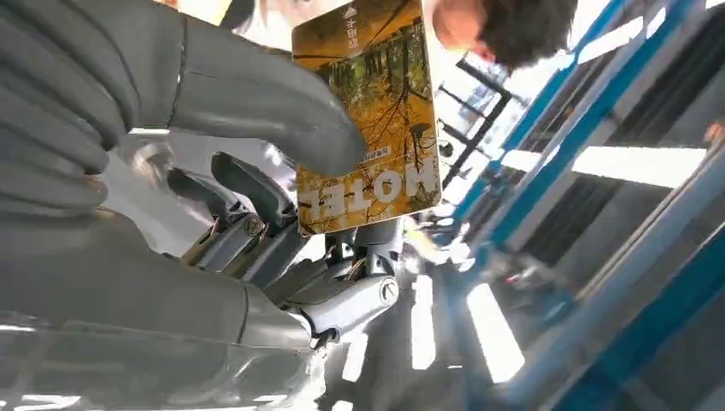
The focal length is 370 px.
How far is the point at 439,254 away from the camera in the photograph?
2.23 m

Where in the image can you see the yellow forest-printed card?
(368, 112)

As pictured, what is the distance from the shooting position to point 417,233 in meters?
2.15

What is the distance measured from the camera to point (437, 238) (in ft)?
7.38

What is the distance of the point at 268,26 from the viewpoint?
938 millimetres

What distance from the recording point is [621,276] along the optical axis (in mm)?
2114
